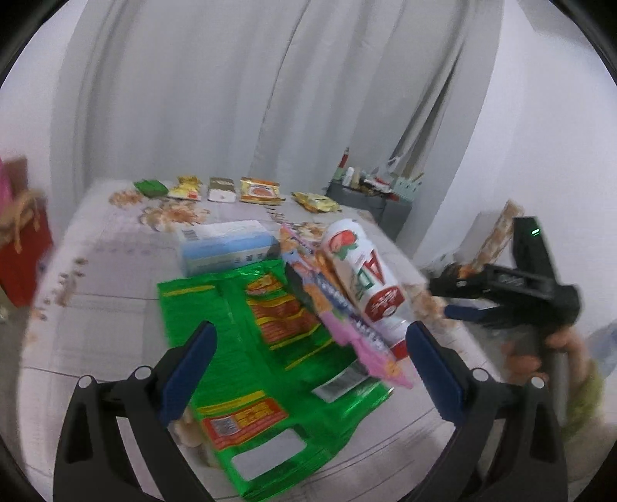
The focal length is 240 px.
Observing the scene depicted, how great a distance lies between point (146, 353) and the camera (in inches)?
6.36

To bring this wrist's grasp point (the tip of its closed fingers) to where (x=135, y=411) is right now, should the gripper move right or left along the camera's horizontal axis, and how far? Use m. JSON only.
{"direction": "left", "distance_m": 0.050}

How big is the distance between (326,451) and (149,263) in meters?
0.28

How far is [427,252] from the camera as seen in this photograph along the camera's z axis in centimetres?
157.7

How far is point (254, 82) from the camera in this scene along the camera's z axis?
0.81 meters

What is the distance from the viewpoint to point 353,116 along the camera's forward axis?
39.93 inches

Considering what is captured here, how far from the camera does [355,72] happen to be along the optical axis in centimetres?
86.9

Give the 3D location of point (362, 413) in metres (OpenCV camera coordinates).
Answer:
(0.037, 0.107, 0.137)

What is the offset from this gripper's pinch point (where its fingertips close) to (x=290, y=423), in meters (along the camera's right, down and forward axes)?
(-0.012, 0.079, 0.006)

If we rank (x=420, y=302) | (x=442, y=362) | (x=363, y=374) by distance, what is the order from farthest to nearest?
(x=420, y=302) → (x=363, y=374) → (x=442, y=362)

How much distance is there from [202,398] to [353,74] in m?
1.27

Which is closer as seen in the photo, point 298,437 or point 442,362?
point 442,362

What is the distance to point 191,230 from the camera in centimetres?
28.0

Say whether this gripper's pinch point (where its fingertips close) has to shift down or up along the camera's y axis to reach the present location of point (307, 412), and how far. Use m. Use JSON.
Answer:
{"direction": "down", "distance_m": 0.074}

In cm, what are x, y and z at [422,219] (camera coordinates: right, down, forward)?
(75.7, -27.0, 143.9)

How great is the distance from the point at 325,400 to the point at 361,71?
126.6 centimetres

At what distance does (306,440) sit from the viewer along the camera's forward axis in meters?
0.12

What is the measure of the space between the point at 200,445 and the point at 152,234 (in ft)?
0.95

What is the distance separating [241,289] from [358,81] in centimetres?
115.2

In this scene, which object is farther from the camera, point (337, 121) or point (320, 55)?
point (337, 121)

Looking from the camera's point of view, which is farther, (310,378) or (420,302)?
(420,302)

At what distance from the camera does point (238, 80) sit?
777mm

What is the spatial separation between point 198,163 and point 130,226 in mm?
777

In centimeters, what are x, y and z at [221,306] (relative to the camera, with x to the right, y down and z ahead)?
(-8.7, 4.6, 22.3)

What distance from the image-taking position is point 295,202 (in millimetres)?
562

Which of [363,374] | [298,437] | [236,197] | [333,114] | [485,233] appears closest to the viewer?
[298,437]

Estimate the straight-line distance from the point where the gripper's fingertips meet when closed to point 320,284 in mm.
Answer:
72
